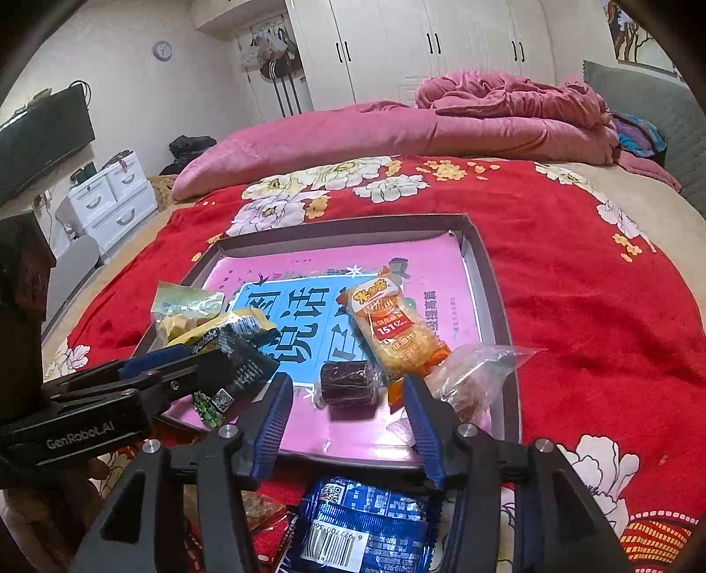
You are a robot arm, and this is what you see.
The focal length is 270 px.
Q1. Estimate the true distance between the shallow grey tray near (489, 282) and the blue snack packet near (357, 525). Answer in a sentence.
A1. The distance of the shallow grey tray near (489, 282) from the blue snack packet near (357, 525) is about 0.178 m.

Q2. Can you measure the dark wrapped roll near (347, 384) to the orange cracker pack near (392, 331)? Answer in a sentence.
A2. distance from the dark wrapped roll near (347, 384) to the orange cracker pack near (392, 331) is roughly 0.044 m

Q3. How far away does point (433, 109) sit from the point where this was shot? Answer in a sentence.
A3. The range from the camera to point (433, 109) is 0.510 m.

